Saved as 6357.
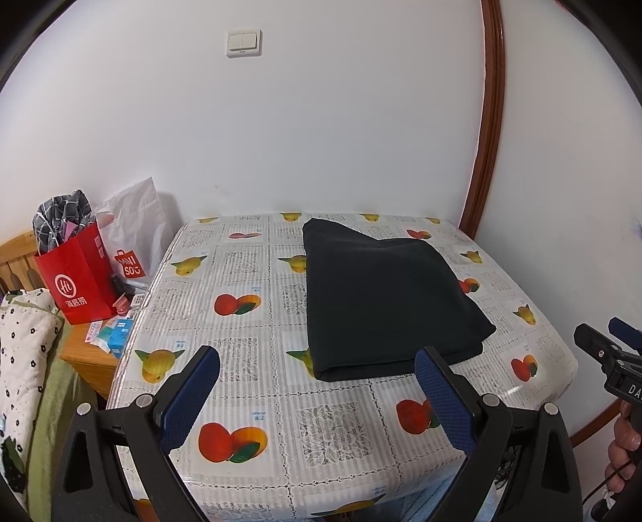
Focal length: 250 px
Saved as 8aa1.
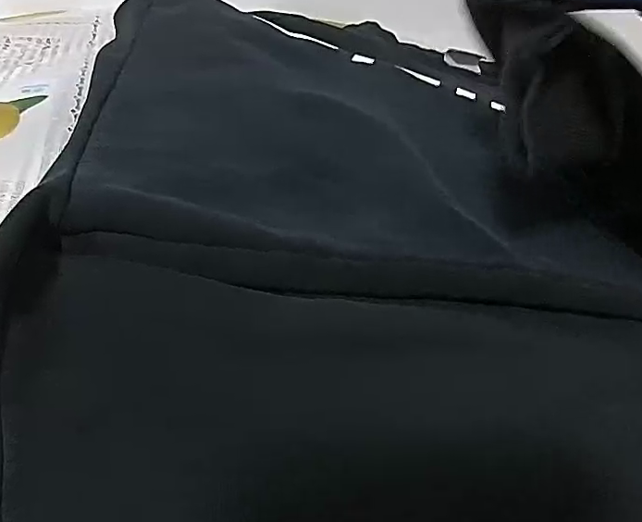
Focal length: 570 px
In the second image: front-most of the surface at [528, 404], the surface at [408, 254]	The surface at [528, 404].
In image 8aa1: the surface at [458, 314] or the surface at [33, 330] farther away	The surface at [458, 314].
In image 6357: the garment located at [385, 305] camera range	13in.
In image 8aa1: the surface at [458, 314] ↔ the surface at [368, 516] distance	3in.
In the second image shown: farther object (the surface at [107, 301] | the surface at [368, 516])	The surface at [107, 301].
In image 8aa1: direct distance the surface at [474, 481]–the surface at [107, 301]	4in.
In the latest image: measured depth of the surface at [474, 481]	5in.
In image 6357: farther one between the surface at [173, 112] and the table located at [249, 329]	The surface at [173, 112].
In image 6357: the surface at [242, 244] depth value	22in.
